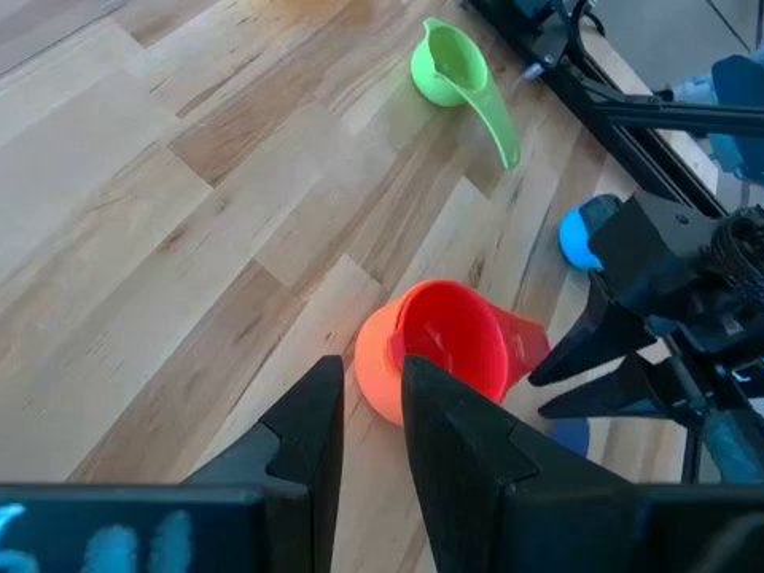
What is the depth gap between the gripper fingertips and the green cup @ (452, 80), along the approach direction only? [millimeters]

approximately 370 mm

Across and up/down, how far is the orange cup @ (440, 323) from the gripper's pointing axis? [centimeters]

right 5.8 cm, down 7.6 cm

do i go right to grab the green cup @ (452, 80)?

yes

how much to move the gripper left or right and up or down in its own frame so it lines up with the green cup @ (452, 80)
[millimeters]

right 90 mm, up 75 mm

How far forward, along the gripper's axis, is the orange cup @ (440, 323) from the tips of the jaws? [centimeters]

approximately 20.6 cm

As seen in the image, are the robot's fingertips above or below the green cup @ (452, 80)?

below

